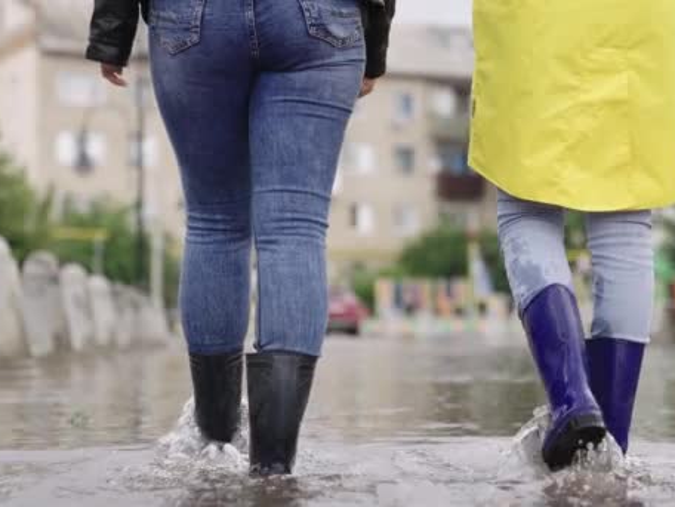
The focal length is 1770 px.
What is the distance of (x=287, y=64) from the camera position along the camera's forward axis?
13.4 feet

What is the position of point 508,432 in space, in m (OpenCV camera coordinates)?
(0.56, 0.59, 5.80)

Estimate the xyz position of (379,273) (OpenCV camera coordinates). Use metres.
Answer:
(1.81, 0.86, 76.04)

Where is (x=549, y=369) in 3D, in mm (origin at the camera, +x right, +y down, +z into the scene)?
(501, 274, 4165)

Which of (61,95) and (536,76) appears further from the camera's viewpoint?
(61,95)

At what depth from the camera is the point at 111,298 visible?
2381 cm

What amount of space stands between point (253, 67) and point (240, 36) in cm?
10

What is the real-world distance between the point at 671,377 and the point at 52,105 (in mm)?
64810

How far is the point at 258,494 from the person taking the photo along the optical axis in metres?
3.63

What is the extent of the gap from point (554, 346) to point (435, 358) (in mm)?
12309

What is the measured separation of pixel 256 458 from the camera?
3964 millimetres

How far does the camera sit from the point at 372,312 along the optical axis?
76.0m

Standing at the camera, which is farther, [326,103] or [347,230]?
[347,230]

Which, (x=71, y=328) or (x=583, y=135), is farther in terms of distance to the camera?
(x=71, y=328)

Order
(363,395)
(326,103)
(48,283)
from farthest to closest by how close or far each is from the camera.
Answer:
(48,283) → (363,395) → (326,103)

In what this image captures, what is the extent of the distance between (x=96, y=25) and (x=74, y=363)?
375 inches

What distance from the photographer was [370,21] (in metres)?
4.25

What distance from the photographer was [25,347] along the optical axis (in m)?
13.7

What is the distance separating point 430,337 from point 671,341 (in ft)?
30.1

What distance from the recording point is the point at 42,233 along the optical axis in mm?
39069

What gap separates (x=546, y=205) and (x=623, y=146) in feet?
0.82

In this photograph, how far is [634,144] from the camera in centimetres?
439

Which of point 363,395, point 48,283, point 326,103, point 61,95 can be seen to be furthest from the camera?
point 61,95
